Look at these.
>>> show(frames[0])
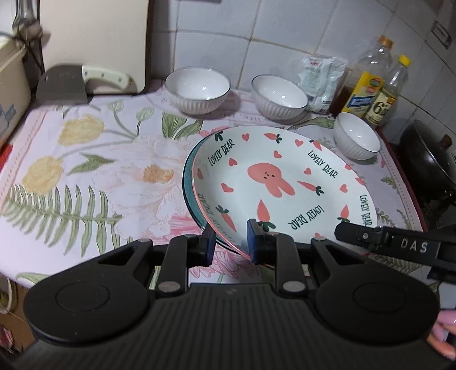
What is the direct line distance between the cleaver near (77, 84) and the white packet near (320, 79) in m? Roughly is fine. 0.52 meters
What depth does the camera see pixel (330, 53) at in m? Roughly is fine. 0.38 meters
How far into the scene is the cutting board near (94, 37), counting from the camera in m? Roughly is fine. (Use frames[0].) 0.28 meters
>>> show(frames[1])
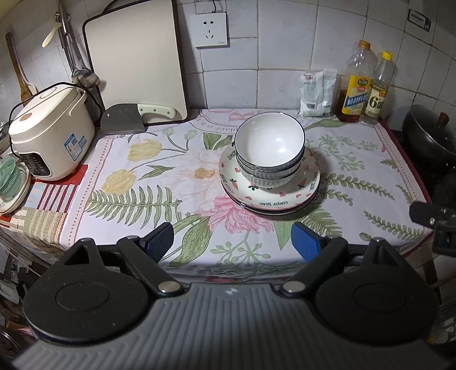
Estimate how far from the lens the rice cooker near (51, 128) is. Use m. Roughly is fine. 0.37 meters
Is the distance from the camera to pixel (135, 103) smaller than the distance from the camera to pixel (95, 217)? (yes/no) no
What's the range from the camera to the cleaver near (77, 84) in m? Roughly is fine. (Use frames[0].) 0.32 meters
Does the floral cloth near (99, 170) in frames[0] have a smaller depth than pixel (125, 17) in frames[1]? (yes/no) yes
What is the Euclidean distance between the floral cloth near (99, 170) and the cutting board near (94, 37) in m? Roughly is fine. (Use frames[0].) 0.26 meters
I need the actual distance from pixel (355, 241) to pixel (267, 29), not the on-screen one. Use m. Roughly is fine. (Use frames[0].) 0.40 meters
